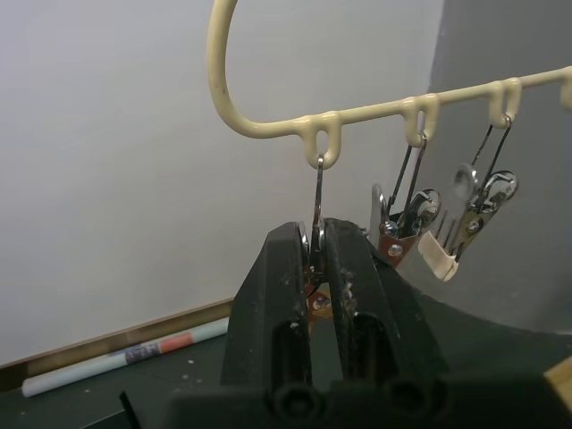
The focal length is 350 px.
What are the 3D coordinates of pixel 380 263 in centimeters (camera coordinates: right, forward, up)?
(2.1, 7.8, -1.1)

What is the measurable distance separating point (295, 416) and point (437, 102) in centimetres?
12.9

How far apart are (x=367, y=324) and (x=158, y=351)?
1089mm

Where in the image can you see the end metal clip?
[319, 191]

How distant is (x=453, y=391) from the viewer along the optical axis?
0.05 meters

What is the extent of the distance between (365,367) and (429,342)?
0.01 m

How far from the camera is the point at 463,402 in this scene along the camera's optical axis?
46mm

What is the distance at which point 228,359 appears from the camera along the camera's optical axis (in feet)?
0.21

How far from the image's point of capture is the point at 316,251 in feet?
0.33

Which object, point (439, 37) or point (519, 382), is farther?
point (439, 37)

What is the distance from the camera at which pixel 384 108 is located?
5.37 inches

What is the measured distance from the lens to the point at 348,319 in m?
0.07

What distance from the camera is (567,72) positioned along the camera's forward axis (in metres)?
0.19

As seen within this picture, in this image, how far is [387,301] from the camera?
0.07 m

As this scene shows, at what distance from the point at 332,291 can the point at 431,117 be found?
95mm

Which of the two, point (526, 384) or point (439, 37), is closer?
point (526, 384)

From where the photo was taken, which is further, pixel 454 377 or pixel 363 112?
pixel 363 112

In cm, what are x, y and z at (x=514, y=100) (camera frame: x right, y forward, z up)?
(12.3, 18.6, 6.1)
